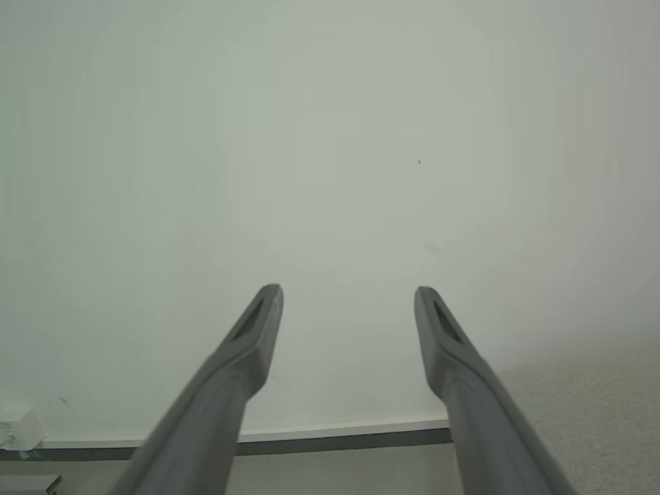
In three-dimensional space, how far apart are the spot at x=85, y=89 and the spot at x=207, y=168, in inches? 10in
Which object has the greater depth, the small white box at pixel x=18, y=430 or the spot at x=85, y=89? the small white box at pixel x=18, y=430
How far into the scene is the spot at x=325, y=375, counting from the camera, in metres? 0.70m
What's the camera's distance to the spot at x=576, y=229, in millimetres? 562mm
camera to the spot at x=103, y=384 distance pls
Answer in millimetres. 774mm
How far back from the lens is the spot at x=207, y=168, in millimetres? 629mm
